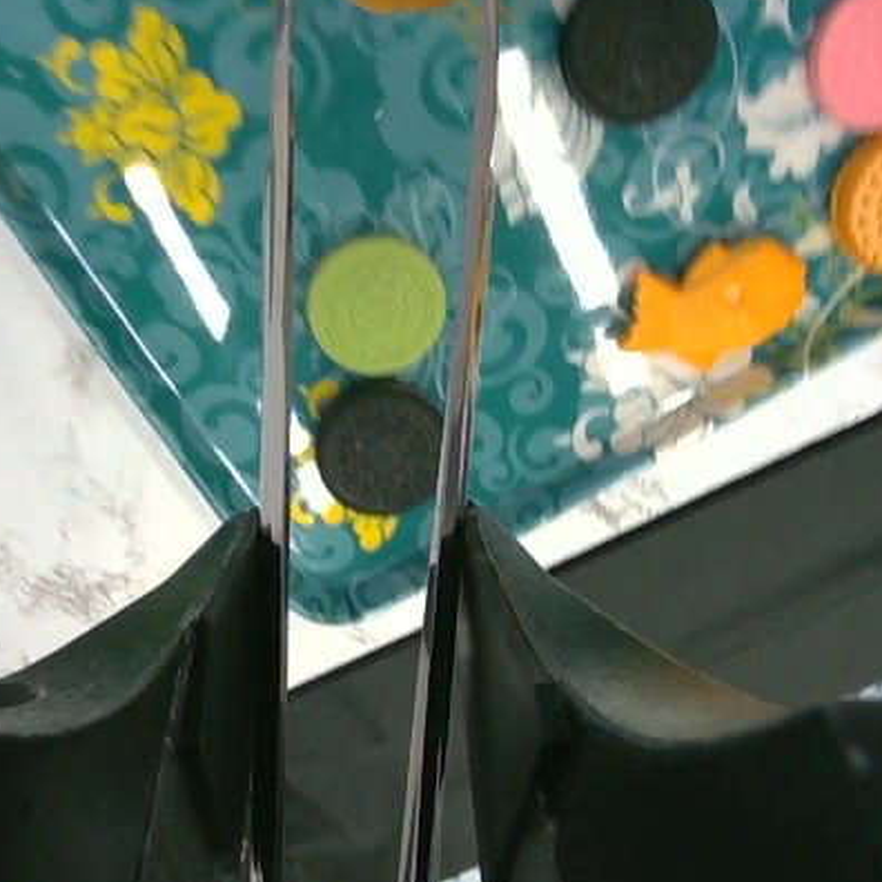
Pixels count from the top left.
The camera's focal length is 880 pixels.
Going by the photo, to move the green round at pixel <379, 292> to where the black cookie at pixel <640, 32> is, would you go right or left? Right
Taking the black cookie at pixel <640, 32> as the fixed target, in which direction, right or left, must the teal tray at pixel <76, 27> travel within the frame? Right
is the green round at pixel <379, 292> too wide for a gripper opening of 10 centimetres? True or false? False
